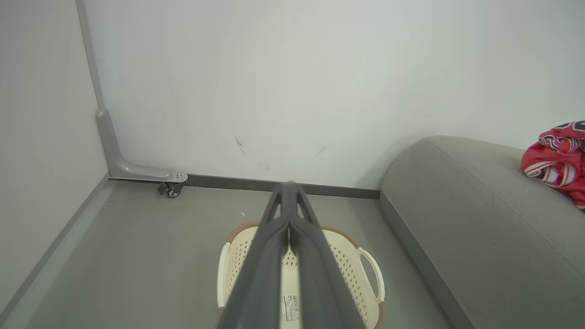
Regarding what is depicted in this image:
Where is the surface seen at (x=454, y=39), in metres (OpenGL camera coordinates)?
(0.409, 0.349, -0.552)

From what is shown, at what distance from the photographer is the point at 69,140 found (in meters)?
0.430

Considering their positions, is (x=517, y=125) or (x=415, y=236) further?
(x=517, y=125)

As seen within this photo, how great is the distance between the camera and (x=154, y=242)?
522 millimetres

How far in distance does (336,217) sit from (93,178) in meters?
0.680

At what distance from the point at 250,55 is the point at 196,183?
0.409 metres

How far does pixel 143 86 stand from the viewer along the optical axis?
515 mm

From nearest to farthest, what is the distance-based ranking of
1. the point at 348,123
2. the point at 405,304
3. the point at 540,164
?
the point at 540,164 < the point at 405,304 < the point at 348,123

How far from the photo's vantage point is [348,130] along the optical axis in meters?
0.674

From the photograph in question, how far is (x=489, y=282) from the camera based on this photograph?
416mm

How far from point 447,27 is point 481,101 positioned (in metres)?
0.278

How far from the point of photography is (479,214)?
1.504 ft

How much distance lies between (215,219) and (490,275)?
638mm

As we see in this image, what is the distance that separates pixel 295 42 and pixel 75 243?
0.668 m

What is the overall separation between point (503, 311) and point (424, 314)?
0.190m

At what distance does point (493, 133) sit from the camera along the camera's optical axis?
2.481ft

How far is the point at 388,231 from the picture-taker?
2.468 ft

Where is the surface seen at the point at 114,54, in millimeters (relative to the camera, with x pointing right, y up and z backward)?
(-398, 268, -469)

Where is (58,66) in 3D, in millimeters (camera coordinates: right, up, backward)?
(-435, 201, -377)

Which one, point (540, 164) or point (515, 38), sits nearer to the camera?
point (540, 164)

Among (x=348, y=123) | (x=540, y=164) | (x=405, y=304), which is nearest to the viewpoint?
(x=540, y=164)

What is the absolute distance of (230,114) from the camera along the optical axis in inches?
23.32
